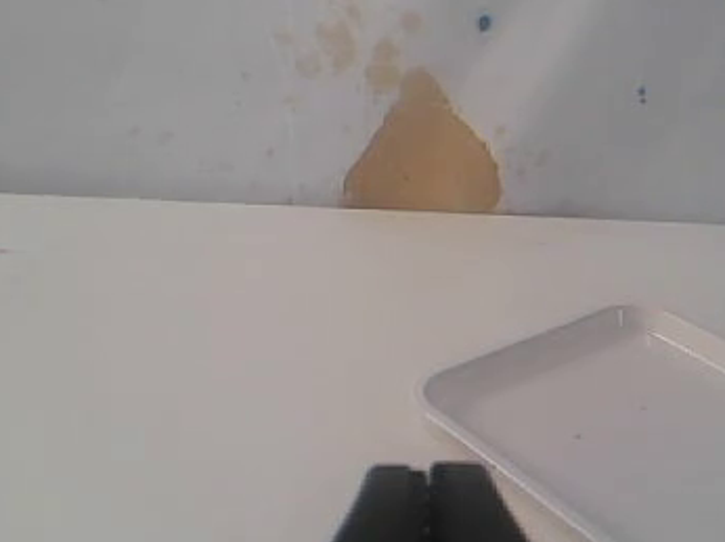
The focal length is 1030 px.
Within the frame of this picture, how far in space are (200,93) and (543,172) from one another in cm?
24.0

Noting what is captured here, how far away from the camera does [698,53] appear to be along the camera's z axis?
667mm

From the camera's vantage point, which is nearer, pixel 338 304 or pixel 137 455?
pixel 137 455

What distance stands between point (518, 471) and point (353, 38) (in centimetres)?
32.7

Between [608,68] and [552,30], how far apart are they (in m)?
0.048

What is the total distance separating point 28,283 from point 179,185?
0.156 meters

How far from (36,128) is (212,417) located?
30.1 centimetres

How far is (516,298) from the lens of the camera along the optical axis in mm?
606

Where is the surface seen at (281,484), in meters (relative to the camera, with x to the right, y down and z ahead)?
(-0.034, 0.091, 0.444)

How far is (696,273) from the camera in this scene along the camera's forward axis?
2.128 ft

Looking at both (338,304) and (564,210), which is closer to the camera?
(338,304)

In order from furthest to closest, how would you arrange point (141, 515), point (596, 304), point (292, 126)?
point (292, 126)
point (596, 304)
point (141, 515)

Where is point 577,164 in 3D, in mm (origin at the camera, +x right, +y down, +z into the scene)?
(150, -75, 711)

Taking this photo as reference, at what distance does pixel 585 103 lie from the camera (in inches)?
26.96

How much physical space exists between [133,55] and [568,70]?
282 mm

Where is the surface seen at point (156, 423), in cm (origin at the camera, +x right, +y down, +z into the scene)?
(-9.5, 7.0, 48.3)

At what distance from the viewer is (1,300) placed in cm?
57.7

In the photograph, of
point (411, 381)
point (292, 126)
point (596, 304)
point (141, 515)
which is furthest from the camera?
point (292, 126)

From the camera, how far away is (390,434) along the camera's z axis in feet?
1.561

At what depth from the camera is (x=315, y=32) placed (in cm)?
65.9

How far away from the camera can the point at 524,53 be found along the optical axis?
0.664 meters

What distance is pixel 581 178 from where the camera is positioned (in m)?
0.717
